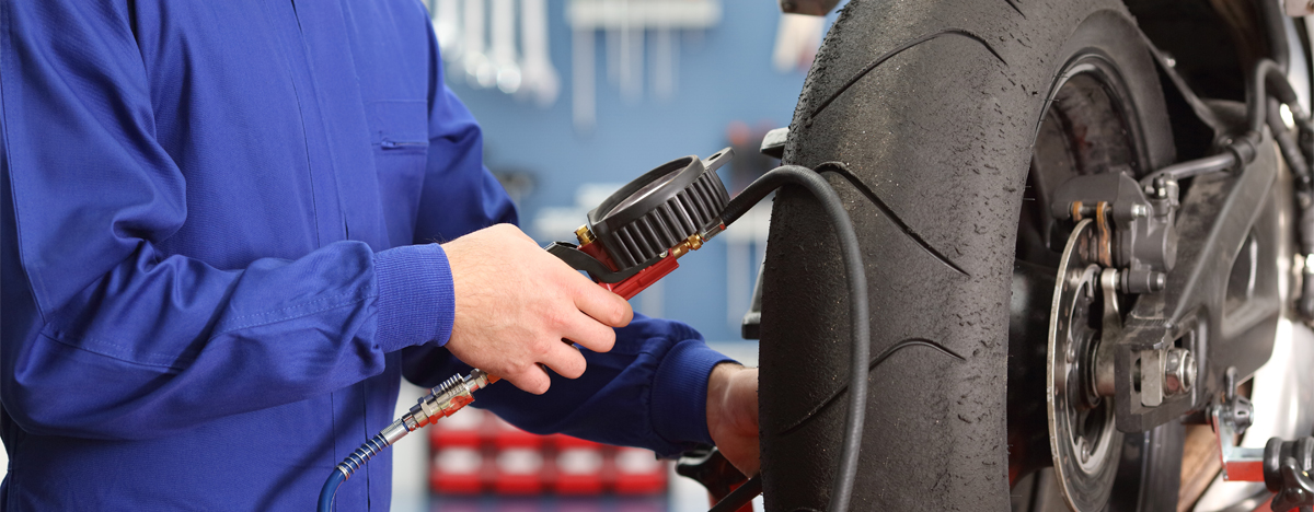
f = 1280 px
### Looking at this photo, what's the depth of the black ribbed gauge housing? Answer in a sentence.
Looking through the camera, the black ribbed gauge housing is about 0.782 m away.

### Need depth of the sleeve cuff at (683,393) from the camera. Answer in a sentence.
The distance between the camera and the sleeve cuff at (683,393) comes out to 1.027 m.

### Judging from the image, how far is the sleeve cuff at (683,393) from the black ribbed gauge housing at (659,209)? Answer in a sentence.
The actual distance between the sleeve cuff at (683,393) and the black ribbed gauge housing at (659,209) is close to 0.283 m.

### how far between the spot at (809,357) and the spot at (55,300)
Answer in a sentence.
Between the spot at (809,357) and the spot at (55,300), the distance is 0.462 m.

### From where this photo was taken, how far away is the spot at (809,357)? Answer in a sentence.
The depth of the spot at (809,357) is 0.716 m.

